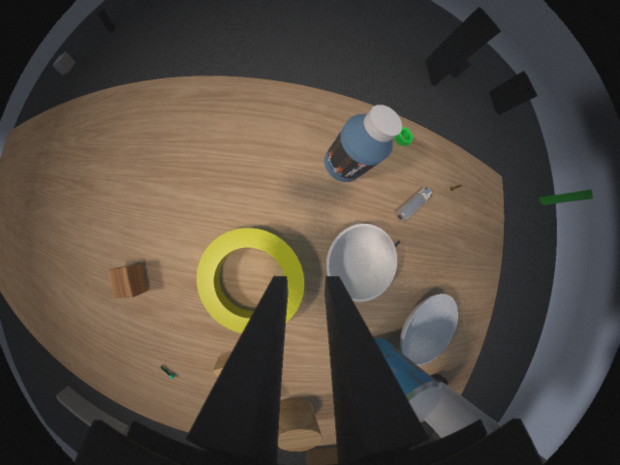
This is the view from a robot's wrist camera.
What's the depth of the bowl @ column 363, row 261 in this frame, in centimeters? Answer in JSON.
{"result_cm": 24.2}

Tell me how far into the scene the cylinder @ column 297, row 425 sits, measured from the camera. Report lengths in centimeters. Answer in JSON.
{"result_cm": 16.8}

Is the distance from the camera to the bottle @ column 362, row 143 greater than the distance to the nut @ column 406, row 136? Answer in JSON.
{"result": false}

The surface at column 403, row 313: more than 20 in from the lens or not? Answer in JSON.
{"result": false}

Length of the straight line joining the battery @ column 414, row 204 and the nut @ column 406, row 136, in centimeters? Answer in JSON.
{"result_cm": 11.0}

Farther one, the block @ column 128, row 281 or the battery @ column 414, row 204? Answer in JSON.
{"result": "battery"}

